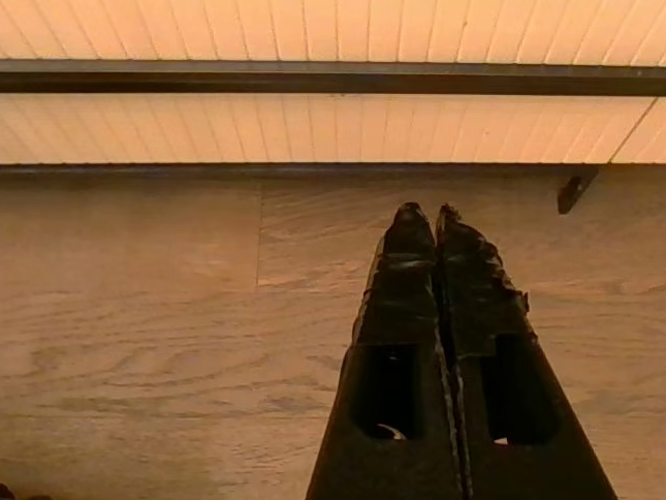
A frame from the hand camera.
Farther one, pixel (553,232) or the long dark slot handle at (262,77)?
I think pixel (553,232).
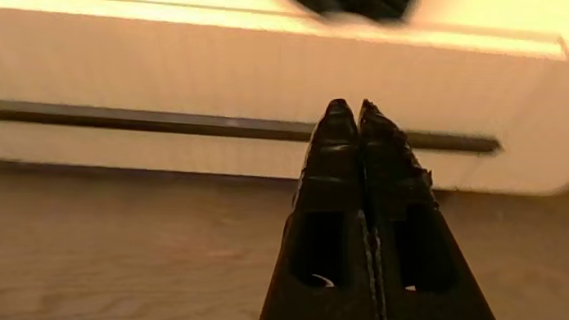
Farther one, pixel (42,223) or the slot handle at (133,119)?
I think pixel (42,223).
